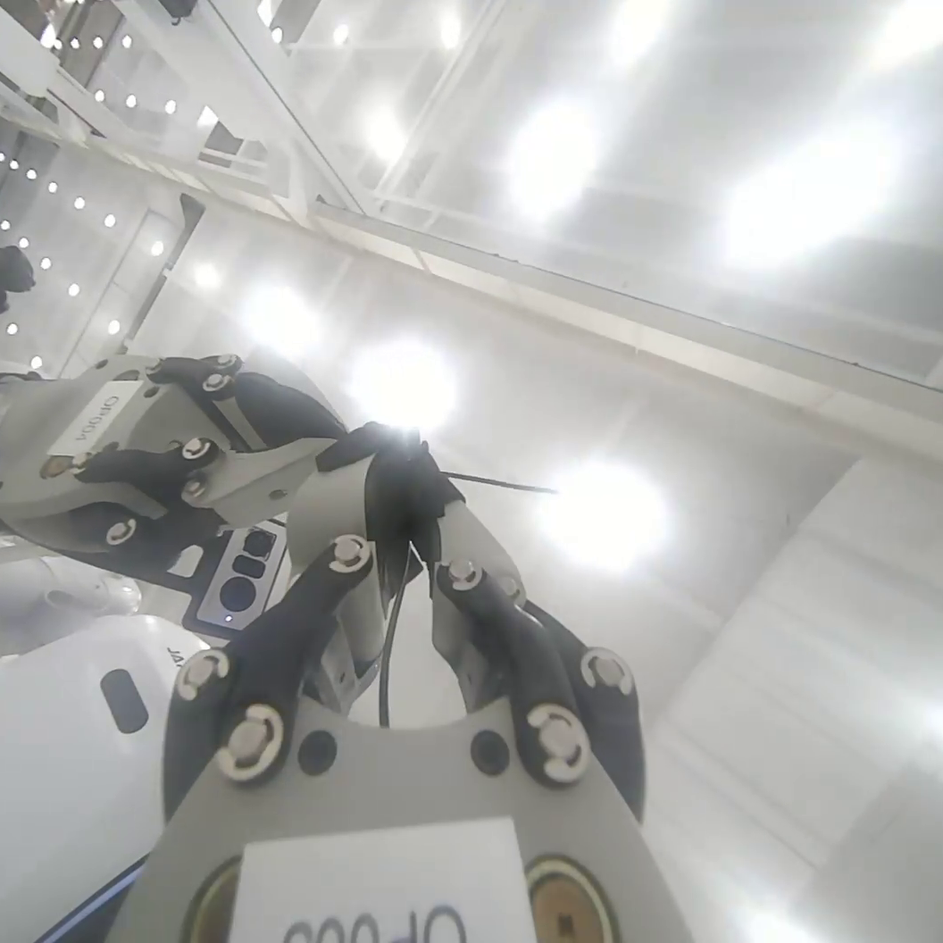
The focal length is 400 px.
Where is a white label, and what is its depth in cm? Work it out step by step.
Pixel: (453, 882)
Edge pixels: (239, 880), (524, 880)
Span in the image = 524 − 239 = 285 px
Actual span ≈ 3.5 cm
Distance from the camera = focal length × actual span / span in the image = 400 × 3.5 / 285 = 4.9 cm
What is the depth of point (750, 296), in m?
3.488
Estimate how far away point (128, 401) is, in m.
0.138
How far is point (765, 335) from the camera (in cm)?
345.7
